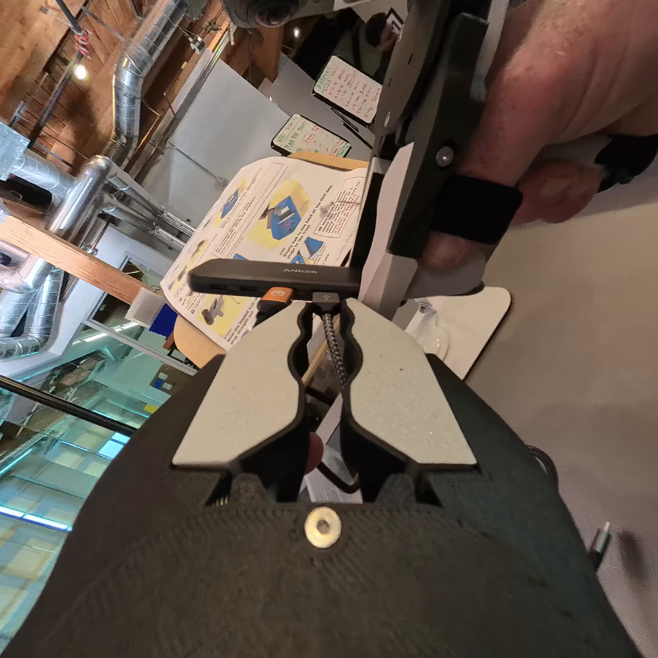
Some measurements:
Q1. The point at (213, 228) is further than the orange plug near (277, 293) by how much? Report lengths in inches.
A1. 13.3

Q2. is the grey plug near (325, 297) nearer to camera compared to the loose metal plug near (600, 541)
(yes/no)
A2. yes

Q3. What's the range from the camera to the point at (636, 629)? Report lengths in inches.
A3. 6.1

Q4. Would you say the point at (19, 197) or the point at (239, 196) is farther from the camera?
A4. point at (19, 197)

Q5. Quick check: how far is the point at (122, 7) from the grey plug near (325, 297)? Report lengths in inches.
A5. 186.2

